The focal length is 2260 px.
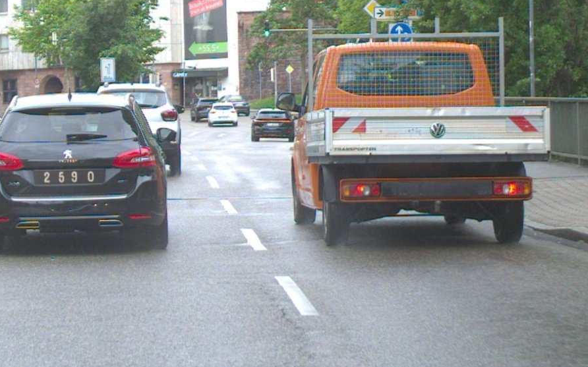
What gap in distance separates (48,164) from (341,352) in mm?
7330

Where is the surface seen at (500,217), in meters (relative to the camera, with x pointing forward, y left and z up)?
(20.06, -1.82, -0.29)

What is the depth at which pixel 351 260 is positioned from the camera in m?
18.9

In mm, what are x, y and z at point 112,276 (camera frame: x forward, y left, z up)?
(17691, 1425, -725)

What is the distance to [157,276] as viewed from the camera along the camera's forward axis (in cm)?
1764

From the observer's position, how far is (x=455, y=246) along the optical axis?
19.9 meters

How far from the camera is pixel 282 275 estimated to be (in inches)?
707

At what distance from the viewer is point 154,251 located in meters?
20.1

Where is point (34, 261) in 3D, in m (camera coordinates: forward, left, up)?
(19.23, 2.21, -0.67)

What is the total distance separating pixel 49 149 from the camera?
1957 centimetres

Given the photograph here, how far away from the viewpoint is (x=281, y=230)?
22.9 m

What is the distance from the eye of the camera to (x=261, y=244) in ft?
69.3

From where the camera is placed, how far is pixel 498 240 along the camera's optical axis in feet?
68.6
